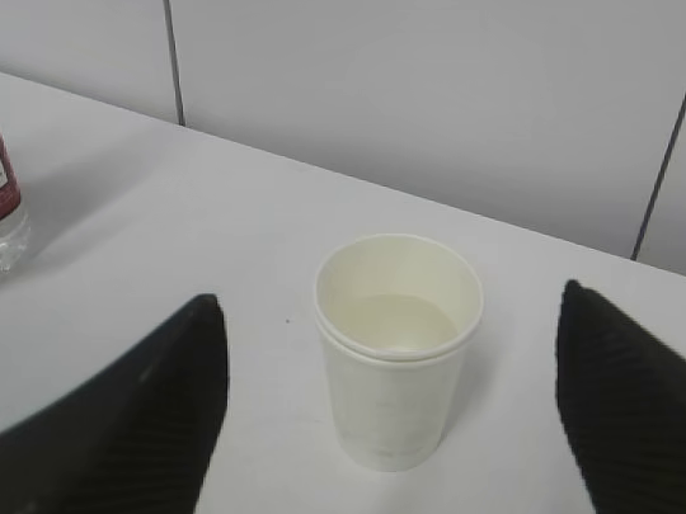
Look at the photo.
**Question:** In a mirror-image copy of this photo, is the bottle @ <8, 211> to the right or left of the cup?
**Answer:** right

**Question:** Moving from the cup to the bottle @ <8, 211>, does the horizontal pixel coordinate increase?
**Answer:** no

